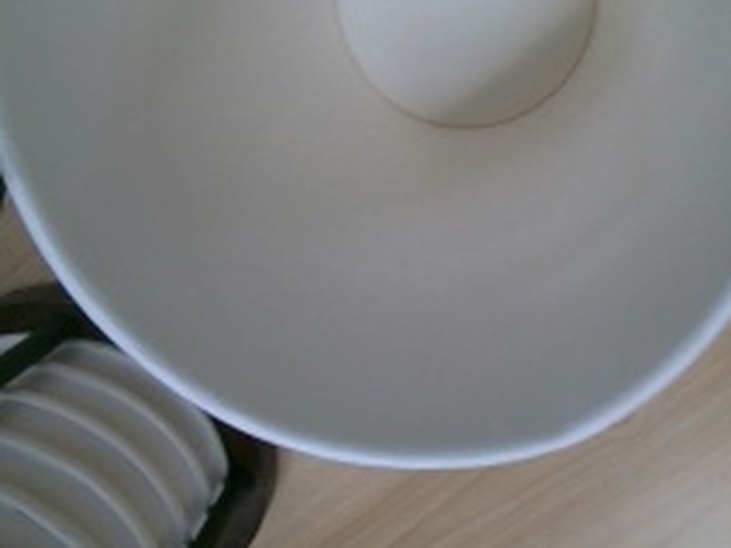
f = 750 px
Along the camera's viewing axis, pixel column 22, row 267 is 8.8 in out.
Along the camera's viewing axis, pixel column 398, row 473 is 9.1 in out.
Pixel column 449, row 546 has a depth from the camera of 9.5 in.
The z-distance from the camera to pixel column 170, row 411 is 8.2 in.
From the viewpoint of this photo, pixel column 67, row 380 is 7.7 in away.
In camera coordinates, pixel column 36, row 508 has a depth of 6.4 in.
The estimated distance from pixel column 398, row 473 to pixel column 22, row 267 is 4.9 in.
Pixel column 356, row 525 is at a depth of 9.6 in.
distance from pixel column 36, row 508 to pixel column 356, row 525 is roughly 4.2 in
